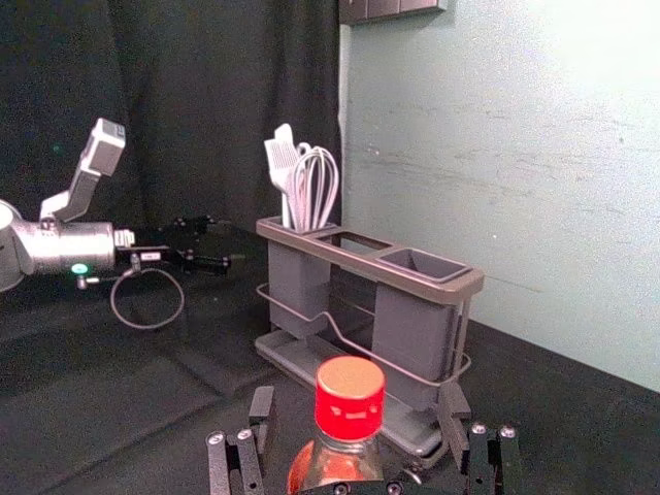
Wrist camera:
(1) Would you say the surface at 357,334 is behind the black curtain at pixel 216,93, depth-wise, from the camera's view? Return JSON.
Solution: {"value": false}
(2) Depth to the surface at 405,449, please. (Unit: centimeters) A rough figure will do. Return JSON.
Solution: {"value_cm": 33}
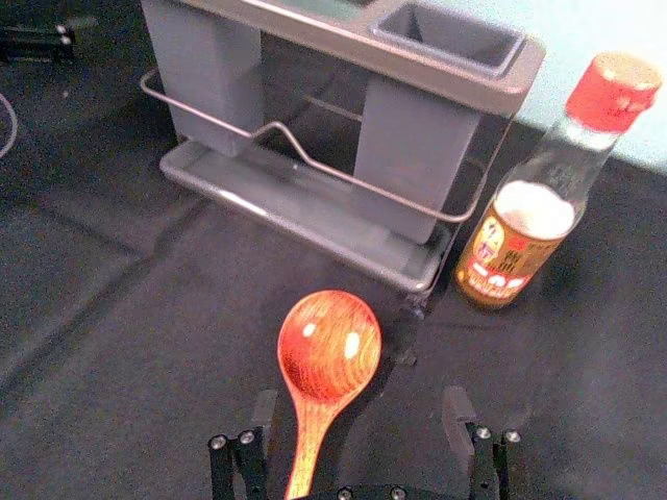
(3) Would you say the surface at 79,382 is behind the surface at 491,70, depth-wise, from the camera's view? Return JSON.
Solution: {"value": true}
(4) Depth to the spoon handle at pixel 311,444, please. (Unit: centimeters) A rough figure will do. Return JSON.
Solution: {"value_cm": 22}
